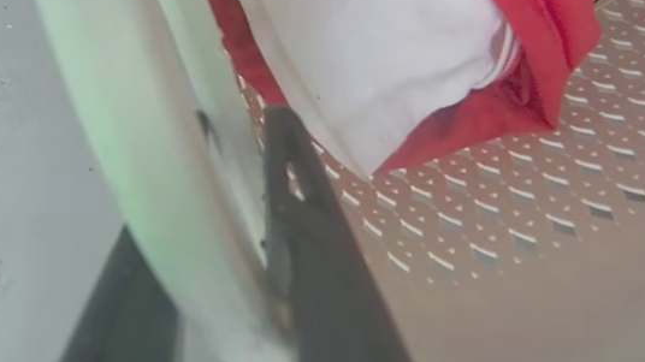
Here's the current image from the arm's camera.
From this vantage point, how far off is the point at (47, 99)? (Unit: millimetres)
240 mm

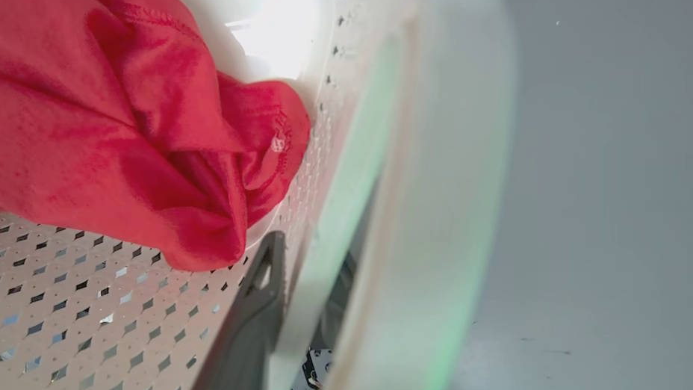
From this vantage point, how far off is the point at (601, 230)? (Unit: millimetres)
505 mm

